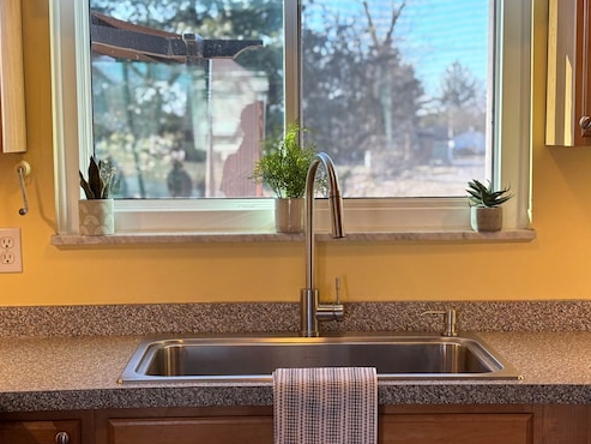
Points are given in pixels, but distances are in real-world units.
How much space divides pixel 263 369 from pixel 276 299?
0.65ft

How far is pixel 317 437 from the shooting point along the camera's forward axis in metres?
1.74

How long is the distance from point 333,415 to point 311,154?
80cm

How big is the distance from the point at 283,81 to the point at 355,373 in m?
0.93

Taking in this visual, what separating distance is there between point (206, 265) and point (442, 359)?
637 mm

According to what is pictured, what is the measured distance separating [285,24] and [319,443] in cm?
115

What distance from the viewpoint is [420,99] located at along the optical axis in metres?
2.42

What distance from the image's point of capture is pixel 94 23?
2375 mm

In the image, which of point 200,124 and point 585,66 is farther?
point 200,124

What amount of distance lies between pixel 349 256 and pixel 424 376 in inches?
21.6

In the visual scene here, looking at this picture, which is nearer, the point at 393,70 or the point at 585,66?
the point at 585,66

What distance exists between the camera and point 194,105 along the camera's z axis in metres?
2.42

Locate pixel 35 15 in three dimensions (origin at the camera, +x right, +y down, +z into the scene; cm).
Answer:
(-65, -51, 225)

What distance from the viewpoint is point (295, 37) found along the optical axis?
2383mm

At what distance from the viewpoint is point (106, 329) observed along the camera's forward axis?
89.4 inches

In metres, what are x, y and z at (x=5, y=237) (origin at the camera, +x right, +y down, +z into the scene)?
(-0.73, 0.04, 2.26)

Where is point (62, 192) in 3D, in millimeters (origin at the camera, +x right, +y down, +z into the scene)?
(-600, -76, 2324)

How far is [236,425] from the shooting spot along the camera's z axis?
179cm

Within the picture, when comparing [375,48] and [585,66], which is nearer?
[585,66]

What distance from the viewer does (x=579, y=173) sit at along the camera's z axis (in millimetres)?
2305

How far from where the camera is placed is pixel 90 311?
2271mm
